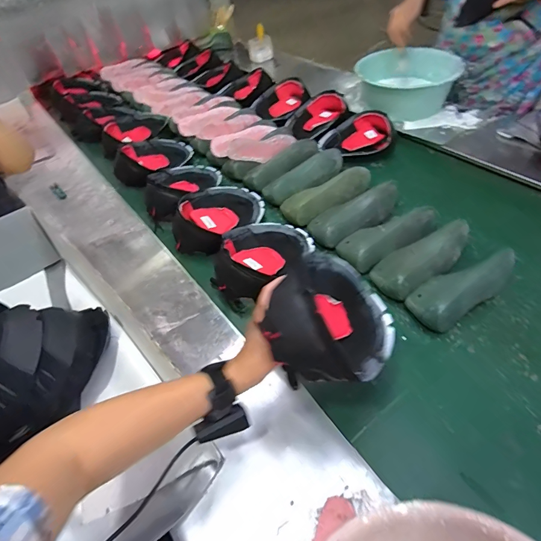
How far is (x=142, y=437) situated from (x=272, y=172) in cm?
77.2

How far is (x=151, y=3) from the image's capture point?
1.69 meters

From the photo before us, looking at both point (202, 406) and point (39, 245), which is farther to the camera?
point (39, 245)

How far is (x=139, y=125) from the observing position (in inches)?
50.12

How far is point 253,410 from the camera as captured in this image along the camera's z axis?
1.870ft

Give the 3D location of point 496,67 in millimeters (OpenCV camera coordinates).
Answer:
(689, -619, 1116)

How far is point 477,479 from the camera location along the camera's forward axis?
0.50m

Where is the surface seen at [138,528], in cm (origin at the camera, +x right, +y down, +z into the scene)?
(-16.4, 32.2, 45.7)

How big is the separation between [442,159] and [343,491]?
0.89 m

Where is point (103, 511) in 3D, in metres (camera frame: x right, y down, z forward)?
(-0.219, 0.316, 0.480)

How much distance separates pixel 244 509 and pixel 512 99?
53.41 inches

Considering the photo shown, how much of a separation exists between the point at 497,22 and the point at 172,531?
1.40 metres

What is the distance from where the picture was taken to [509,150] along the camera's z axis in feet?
3.35

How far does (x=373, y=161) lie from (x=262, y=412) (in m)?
0.78

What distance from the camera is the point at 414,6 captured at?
1.12 meters

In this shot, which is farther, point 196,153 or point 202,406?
point 196,153

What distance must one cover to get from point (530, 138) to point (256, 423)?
1.05 metres

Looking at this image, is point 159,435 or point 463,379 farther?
point 463,379

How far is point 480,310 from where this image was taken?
68.9 centimetres

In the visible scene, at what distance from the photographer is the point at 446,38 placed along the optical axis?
1217 millimetres

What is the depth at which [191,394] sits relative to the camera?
1.348 ft

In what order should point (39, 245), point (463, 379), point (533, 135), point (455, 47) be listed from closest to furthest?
point (463, 379) → point (39, 245) → point (533, 135) → point (455, 47)

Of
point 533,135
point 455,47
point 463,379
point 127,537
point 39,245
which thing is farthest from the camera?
point 455,47
